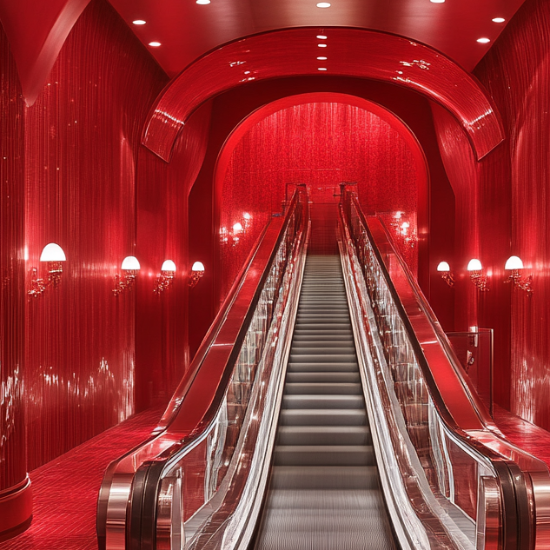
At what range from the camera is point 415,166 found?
18.1 metres

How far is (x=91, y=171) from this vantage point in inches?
393

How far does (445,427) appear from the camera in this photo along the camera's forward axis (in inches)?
186

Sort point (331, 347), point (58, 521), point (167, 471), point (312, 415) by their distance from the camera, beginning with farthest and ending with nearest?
point (331, 347), point (312, 415), point (58, 521), point (167, 471)

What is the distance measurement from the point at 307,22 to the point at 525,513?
28.4 ft

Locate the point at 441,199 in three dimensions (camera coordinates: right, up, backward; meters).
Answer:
(3.48, 1.58, -16.49)

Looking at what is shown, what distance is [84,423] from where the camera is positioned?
9.80 metres

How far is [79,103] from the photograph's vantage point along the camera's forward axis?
9.50 m

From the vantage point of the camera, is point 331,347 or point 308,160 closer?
point 331,347

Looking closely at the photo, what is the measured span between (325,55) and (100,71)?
4.34 meters

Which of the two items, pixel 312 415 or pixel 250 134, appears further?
pixel 250 134

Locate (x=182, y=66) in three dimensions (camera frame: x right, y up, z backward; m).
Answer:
(-1.49, 3.39, -12.99)

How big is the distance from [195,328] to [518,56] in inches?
346

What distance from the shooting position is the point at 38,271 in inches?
320

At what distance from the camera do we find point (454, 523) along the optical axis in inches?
182

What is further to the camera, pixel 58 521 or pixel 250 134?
pixel 250 134

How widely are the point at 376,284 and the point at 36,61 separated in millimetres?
5260

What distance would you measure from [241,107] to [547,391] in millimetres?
9353

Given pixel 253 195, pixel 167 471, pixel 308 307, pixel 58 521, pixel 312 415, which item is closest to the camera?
pixel 167 471

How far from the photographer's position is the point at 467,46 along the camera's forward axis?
1169 centimetres

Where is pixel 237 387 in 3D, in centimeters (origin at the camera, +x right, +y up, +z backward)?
(-29, -88, -640)

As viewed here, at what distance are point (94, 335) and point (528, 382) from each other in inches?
231

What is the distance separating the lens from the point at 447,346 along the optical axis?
6211 millimetres
